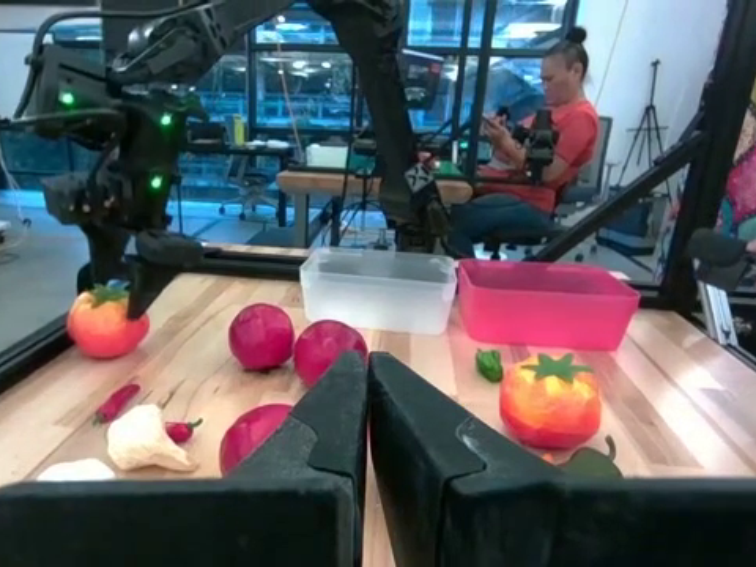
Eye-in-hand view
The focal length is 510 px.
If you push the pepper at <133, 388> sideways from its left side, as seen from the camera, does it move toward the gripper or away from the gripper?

Toward the gripper

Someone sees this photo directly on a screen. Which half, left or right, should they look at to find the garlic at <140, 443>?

Left

